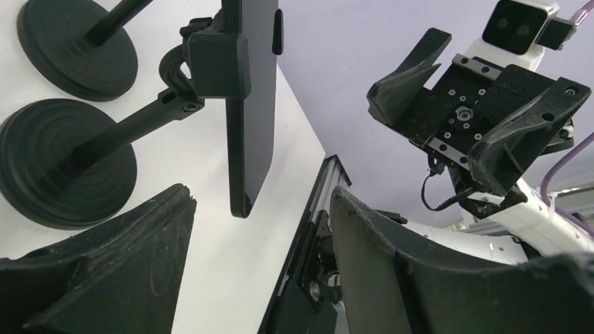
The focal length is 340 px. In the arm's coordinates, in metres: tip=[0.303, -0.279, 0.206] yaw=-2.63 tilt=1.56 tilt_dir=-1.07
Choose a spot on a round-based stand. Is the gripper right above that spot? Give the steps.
Round-based stand: at (91, 70)
Going straight down, the gripper lands at: (46, 272)
Gap right in the picture ≈ -0.041 m, ignoring height (the point only appears right of the landing spot because of the viewpoint)
Gap up in the picture ≈ 0.173 m
Picture right, in the arm's axes = (cos(yaw), sin(yaw)) = (cos(-2.63), sin(-2.63)) = (-0.872, -0.490)
Picture up, in the arm's axes = (-sin(yaw), cos(yaw)) = (0.490, -0.872)
Move = gap right × picture right + gap up × picture up = -0.041 × (-0.872, -0.490) + 0.173 × (0.490, -0.872) = (0.121, -0.131) m
New position = tip + move = (0.303, -0.279) + (0.121, -0.131) = (0.424, -0.410) m
Distance to move = √(0.121² + (-0.131)²) = 0.178 m
Lined up (within 0.02 m)? 0.178 ≥ 0.02, so no
